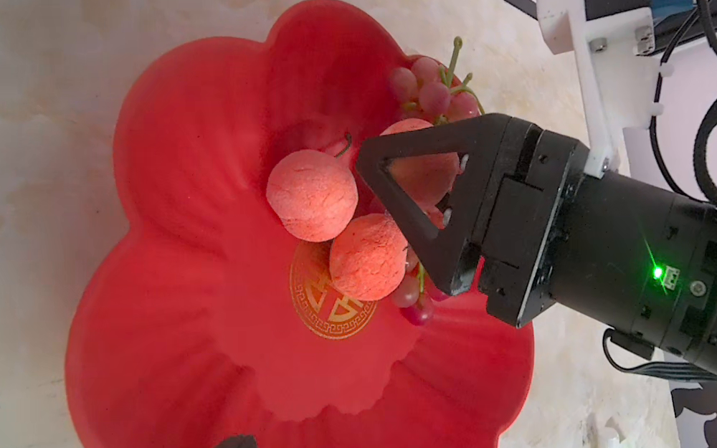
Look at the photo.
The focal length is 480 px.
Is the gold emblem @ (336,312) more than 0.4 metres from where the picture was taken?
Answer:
No
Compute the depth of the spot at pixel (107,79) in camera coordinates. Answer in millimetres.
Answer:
227 millimetres
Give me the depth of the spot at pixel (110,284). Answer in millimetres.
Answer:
169 millimetres
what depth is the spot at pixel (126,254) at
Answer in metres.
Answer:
0.172 metres
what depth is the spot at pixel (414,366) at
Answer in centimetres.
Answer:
30.0 centimetres
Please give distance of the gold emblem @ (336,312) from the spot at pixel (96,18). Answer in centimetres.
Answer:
16.4 centimetres
